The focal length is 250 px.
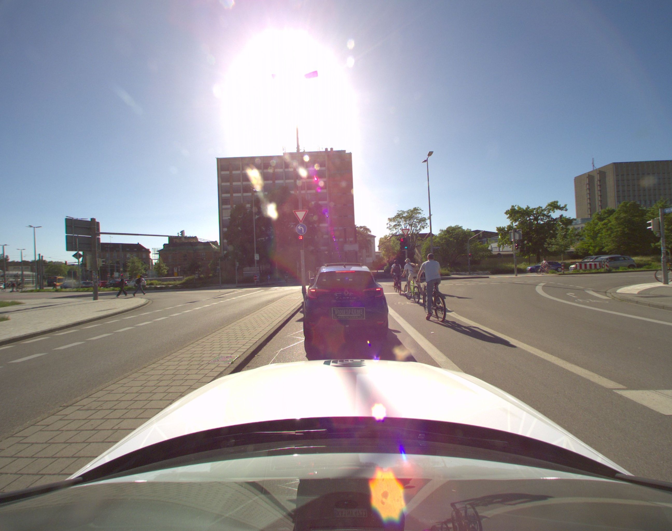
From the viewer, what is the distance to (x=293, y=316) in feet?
25.1

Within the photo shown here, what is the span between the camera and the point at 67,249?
1819 cm

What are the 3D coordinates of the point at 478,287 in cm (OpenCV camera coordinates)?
(800, 135, 1460)

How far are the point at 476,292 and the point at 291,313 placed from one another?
9.66 metres

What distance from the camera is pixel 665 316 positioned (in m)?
6.71

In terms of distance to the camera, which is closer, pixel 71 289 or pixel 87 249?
pixel 87 249

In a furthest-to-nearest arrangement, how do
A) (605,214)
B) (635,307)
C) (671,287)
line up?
(605,214) > (671,287) > (635,307)

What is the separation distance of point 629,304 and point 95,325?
694 inches

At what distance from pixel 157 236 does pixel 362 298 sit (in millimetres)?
26451

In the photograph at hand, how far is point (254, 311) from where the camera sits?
8068 millimetres

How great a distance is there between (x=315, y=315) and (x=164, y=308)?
33.4ft

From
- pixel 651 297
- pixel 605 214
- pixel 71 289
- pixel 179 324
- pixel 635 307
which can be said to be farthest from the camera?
pixel 605 214

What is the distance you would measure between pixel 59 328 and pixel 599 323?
15.1 m

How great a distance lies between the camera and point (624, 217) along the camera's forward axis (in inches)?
1824

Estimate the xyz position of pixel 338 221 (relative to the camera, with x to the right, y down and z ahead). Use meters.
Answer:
(-0.61, -13.28, 79.92)

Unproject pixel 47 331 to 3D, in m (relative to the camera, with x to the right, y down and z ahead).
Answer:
(-8.59, 1.94, 7.36)

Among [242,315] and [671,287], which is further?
[671,287]

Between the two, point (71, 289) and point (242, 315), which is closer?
point (242, 315)

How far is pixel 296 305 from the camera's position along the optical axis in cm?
937

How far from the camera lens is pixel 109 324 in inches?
319

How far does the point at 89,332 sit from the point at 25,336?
1541 millimetres

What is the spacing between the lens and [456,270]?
4450 centimetres

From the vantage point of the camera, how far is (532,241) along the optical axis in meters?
42.9
